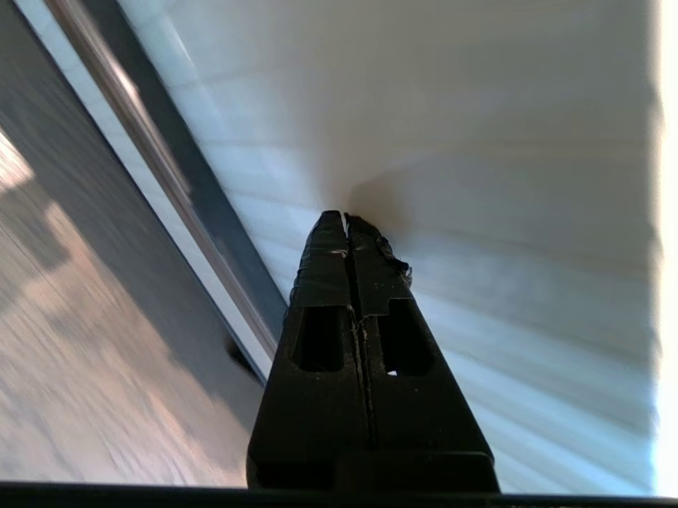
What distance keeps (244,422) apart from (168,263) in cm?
25.0

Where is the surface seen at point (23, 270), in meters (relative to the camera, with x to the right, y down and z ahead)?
(-0.288, 0.015, 0.387)

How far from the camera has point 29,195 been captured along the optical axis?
378 mm

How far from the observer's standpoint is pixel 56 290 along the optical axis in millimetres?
410

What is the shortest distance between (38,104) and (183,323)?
26.2cm

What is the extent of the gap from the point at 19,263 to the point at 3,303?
0.04m

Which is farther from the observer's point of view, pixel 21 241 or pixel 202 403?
pixel 202 403

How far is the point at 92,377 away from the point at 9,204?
192 millimetres

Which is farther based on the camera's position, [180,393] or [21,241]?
[180,393]

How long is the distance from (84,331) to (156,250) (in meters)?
0.11

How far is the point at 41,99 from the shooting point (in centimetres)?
36.8

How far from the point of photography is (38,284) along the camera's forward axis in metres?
0.40

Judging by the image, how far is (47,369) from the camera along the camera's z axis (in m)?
0.42

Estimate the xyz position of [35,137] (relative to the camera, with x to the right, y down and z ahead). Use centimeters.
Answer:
(-26.5, -10.2, 37.2)

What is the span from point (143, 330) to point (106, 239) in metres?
0.11

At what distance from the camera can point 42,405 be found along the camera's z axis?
422mm

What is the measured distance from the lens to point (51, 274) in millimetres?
403

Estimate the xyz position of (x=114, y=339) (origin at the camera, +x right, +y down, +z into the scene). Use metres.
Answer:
(-0.237, 0.090, 0.455)

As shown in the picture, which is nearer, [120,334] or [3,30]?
[3,30]

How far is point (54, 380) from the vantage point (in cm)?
42.5

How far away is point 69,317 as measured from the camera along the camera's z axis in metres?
0.42
